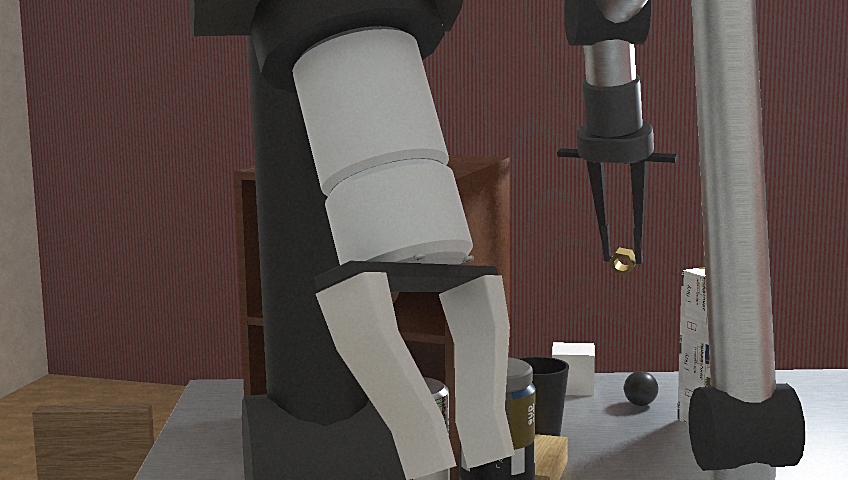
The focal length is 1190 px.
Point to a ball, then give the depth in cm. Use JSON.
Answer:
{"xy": [641, 388], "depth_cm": 136.1}

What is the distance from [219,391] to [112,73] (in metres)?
3.041

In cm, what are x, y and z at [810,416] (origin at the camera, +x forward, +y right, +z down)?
(134.0, 43.5, 19.9)

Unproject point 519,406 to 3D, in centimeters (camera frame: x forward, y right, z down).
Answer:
(103.7, 8.3, 14.5)

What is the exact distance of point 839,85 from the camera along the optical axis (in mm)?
3566

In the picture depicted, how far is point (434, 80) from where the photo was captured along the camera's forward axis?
3924 millimetres

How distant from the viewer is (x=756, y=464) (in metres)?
0.934

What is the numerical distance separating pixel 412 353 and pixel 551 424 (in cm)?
18.5

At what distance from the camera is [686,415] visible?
131.9cm

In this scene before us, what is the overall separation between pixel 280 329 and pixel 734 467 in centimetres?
37.2

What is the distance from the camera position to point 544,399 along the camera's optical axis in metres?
1.222

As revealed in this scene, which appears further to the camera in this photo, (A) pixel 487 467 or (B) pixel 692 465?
(B) pixel 692 465

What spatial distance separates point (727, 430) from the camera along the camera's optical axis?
3.018ft

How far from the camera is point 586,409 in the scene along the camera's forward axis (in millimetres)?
1372

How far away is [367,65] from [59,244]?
13.749 ft

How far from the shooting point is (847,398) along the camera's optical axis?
139.8 centimetres

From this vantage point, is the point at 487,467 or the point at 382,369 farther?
the point at 487,467

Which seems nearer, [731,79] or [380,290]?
[380,290]
